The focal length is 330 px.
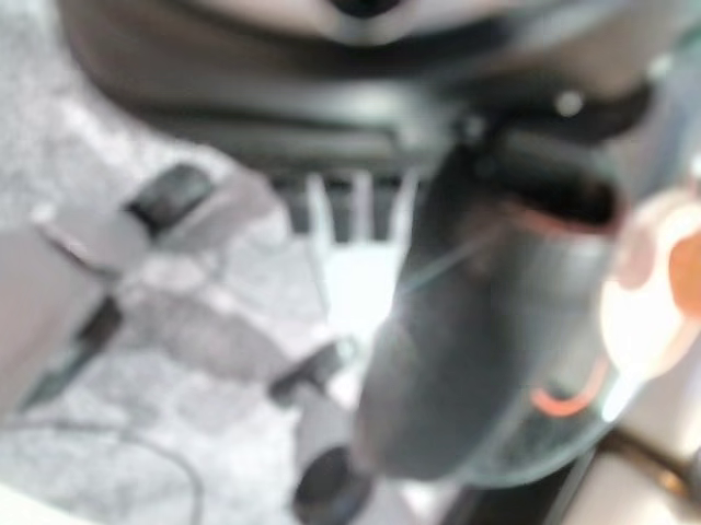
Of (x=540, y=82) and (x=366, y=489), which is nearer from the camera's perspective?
(x=540, y=82)

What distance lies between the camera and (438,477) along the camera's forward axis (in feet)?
0.299

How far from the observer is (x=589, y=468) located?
625mm

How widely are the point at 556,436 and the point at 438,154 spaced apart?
38.9 cm

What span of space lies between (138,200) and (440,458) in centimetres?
53.0

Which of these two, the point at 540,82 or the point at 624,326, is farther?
the point at 624,326

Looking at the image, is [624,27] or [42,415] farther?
[42,415]

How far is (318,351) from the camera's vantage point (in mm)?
600

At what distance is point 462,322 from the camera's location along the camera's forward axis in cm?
6.2

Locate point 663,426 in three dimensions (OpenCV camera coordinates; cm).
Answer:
(48.8, 24.8, 54.1)

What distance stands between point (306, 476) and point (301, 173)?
0.280m

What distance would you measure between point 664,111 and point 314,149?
44.7cm

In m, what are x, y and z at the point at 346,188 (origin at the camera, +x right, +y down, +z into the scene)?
(-0.007, -0.032, 0.122)

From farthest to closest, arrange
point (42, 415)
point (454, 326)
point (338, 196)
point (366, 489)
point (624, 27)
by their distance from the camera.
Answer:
point (42, 415) → point (366, 489) → point (338, 196) → point (454, 326) → point (624, 27)

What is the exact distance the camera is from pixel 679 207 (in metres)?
0.321

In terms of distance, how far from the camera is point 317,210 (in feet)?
0.412

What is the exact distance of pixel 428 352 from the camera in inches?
2.78

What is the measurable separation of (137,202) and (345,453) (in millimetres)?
430

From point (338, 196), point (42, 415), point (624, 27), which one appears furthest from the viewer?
point (42, 415)

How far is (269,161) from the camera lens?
0.240ft

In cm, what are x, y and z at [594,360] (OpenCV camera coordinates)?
(23.8, 8.9, 34.7)

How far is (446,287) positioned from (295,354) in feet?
1.856

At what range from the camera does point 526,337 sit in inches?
2.18
